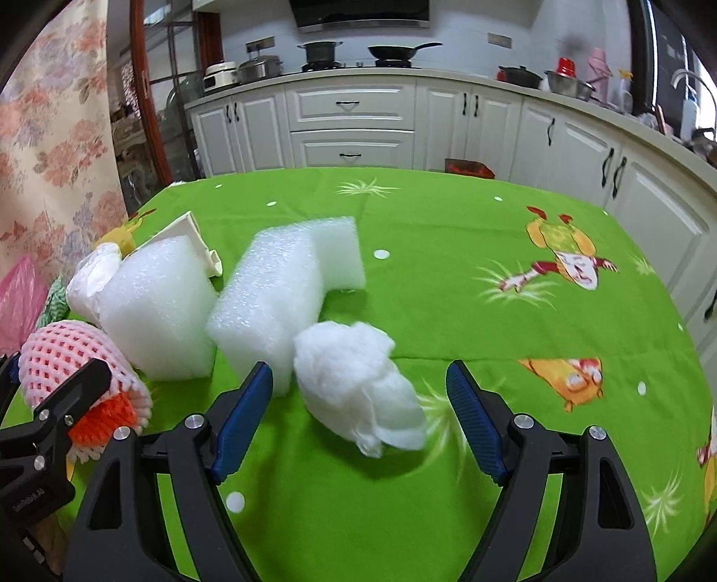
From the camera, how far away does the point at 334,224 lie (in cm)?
15.0

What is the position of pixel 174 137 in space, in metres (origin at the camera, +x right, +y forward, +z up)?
(-1.393, 1.463, 1.190)

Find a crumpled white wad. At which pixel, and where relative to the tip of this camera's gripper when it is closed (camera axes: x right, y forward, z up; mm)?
(354, 376), offset (-3, -27, 6)

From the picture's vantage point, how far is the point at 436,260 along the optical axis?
8.29 inches

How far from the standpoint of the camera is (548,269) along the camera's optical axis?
7.90 inches

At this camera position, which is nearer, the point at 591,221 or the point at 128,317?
the point at 128,317

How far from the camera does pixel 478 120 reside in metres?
1.16

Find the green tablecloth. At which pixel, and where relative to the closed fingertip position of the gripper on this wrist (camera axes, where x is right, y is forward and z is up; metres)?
(493, 251), offset (0.114, 0.089, 0.075)

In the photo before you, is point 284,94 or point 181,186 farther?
point 284,94

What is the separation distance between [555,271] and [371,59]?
1.91 metres

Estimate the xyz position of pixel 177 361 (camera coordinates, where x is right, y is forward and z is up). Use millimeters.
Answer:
(-99, 123, -36)

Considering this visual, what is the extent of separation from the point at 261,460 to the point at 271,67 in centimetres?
210.9

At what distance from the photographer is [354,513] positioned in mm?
94

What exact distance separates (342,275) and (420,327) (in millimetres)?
57

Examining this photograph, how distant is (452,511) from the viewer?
0.298 feet

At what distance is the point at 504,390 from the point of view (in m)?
0.13

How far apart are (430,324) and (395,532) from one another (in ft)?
0.39

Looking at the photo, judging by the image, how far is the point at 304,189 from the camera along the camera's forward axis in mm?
313

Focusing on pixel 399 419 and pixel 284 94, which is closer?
pixel 399 419
